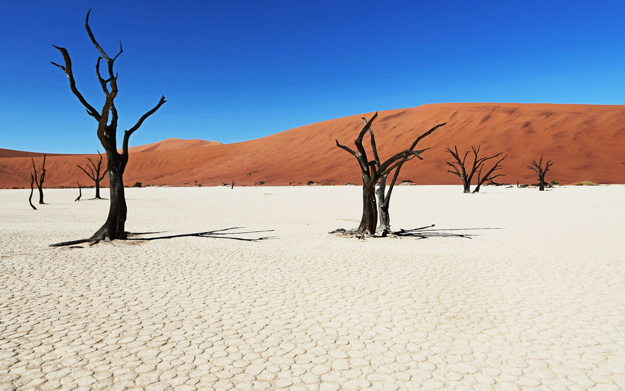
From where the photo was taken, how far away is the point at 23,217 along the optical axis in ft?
55.6

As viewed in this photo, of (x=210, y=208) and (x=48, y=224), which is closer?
(x=48, y=224)

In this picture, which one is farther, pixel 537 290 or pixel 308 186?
pixel 308 186

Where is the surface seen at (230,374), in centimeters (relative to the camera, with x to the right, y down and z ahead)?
(-69, 153, 332)

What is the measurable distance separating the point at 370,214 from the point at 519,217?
795 centimetres

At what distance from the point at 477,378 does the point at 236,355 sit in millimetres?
2134

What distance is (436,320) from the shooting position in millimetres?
4543

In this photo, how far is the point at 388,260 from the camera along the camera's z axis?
7883 millimetres

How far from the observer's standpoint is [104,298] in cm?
545

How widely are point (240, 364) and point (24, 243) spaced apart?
30.5ft

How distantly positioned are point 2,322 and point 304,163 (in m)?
73.3

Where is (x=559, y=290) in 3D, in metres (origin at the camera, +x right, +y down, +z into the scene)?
(3.62, 1.40, 5.71)

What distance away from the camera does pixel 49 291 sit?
5754 mm

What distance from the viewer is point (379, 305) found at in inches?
202

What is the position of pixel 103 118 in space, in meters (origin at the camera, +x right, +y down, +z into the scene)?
(-5.28, -1.95, 9.84)

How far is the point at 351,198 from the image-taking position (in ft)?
99.0

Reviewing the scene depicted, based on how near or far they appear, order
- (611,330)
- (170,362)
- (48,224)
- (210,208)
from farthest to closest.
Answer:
(210,208), (48,224), (611,330), (170,362)

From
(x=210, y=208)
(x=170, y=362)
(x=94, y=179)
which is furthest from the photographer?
(x=94, y=179)

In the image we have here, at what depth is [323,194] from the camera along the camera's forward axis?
35.5 meters

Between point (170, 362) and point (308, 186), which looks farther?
point (308, 186)

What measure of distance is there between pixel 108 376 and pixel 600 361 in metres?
4.33

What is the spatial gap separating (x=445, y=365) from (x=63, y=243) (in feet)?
30.6

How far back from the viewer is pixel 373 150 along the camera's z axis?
37.7 feet
